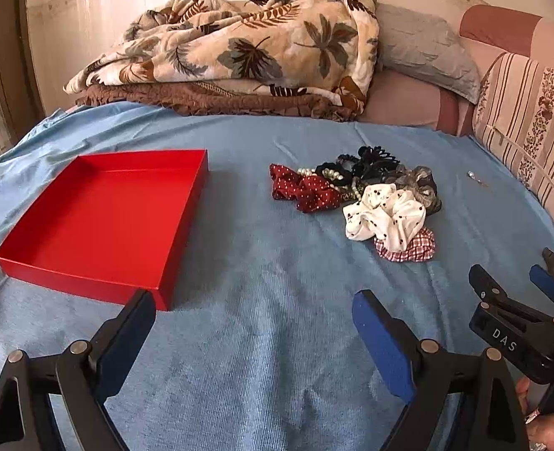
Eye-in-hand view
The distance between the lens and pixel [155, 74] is four hundred eighty-eight millimetres.
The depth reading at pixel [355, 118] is six hundred four millimetres.
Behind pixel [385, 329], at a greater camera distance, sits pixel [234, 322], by one hundred fifteen millimetres.
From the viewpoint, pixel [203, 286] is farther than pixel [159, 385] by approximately seventy-four millimetres.
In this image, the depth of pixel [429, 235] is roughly two hundred fifty-four millimetres.
